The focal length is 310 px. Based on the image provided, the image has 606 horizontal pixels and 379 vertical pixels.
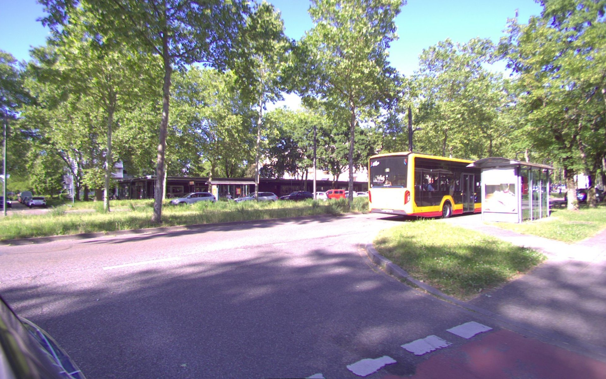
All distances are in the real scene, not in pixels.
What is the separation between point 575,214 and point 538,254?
1352cm

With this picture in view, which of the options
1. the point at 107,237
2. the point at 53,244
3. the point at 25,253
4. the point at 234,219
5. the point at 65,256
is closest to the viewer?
the point at 65,256

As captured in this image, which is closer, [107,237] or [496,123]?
[107,237]

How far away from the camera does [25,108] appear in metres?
38.5

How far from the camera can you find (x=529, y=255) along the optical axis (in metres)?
6.45

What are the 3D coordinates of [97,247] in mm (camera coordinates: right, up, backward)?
(-5711, -1638, -8931)

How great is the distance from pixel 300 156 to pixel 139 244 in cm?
4451

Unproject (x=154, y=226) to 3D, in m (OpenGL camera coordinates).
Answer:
(-5.70, -1.49, -12.52)

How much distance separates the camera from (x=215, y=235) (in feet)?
36.8

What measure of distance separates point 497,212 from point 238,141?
104 ft

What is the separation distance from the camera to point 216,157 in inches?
1647

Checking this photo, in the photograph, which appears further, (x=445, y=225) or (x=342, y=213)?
(x=342, y=213)

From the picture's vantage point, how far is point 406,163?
14.3 m

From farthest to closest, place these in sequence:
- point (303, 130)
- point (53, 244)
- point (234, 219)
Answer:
point (303, 130), point (234, 219), point (53, 244)

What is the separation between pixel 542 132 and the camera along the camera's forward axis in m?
18.1

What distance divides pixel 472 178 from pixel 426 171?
15.7 ft

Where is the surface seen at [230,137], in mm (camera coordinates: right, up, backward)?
(-8993, 6637, -41990)

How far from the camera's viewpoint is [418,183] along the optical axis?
1483 centimetres

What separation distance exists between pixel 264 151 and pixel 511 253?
40.0 meters

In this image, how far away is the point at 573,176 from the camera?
18014 mm

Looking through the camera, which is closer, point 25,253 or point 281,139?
point 25,253

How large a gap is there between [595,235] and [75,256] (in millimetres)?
14324

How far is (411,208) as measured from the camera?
14.2m
